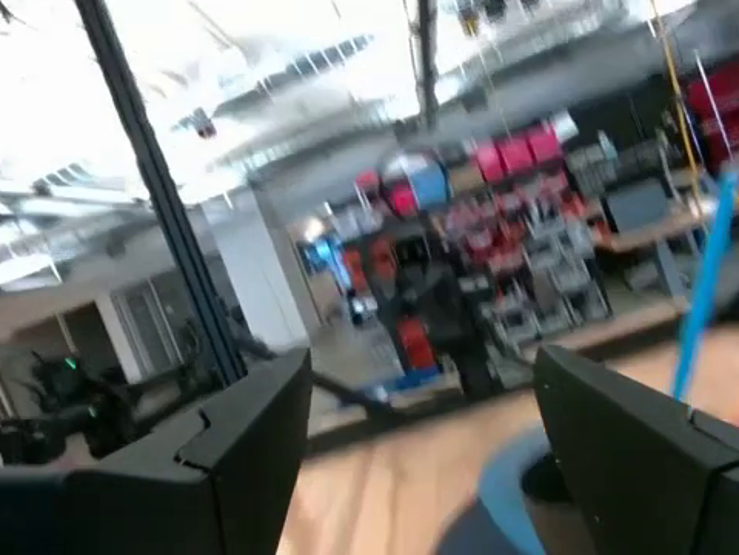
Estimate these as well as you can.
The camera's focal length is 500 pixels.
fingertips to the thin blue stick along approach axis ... 115 mm
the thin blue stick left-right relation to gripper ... Right
